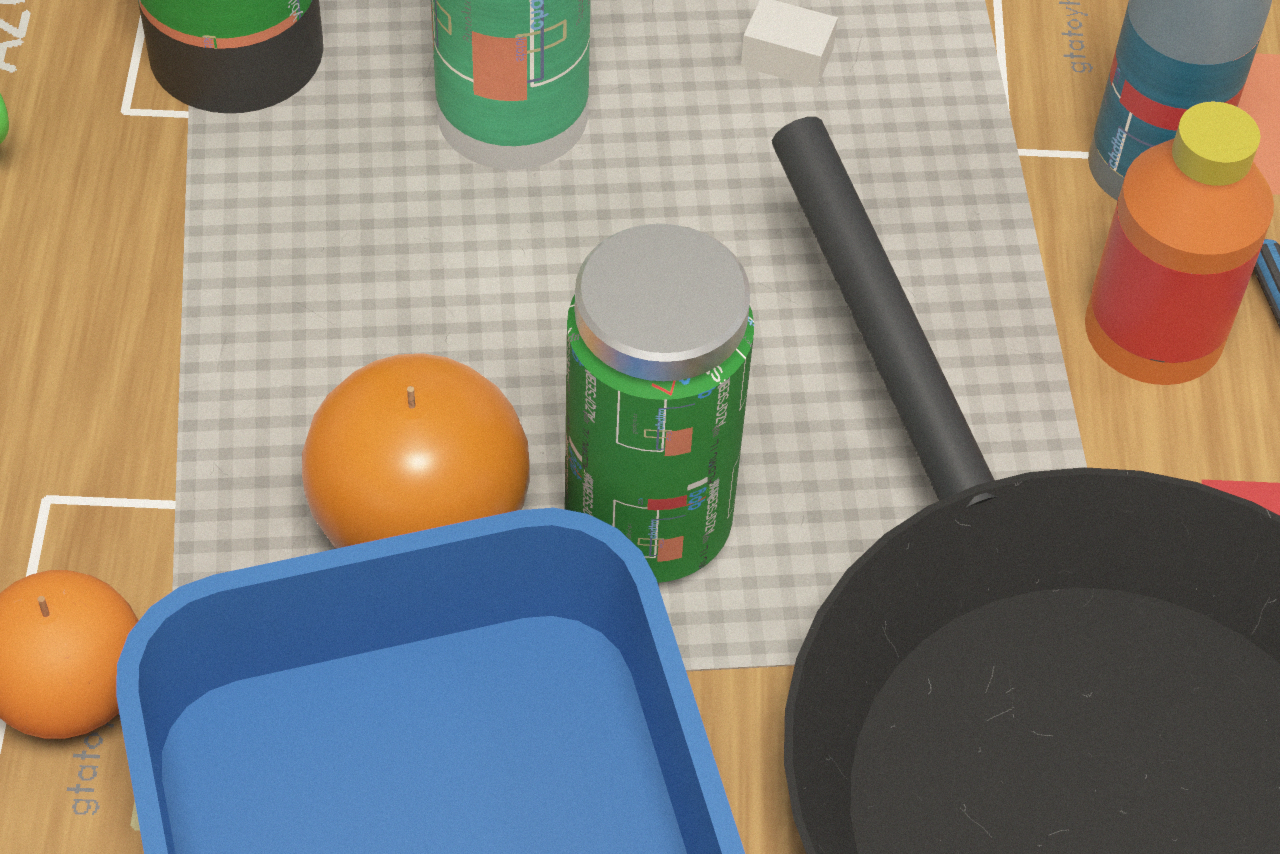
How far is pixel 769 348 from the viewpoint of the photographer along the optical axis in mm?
1008

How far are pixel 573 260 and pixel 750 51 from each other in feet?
0.438

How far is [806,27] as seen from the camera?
108.4 cm

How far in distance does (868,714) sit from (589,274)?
19.6 cm

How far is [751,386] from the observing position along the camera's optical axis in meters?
0.996

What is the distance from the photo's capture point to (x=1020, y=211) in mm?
1053

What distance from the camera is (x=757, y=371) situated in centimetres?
100.1

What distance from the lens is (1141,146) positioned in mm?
1029

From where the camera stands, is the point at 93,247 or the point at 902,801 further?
the point at 93,247

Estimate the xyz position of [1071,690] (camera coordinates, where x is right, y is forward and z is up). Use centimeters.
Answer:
(15.8, 91.6, -9.7)

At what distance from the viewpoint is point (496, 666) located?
3.004 feet

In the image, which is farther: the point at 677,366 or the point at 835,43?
the point at 835,43

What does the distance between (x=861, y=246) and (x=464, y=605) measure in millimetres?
206

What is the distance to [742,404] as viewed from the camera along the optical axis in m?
0.876

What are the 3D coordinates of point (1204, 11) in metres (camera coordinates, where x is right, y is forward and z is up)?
(0.218, 0.966, 0.161)

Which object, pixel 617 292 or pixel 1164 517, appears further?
pixel 1164 517

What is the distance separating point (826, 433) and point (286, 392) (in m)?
0.214
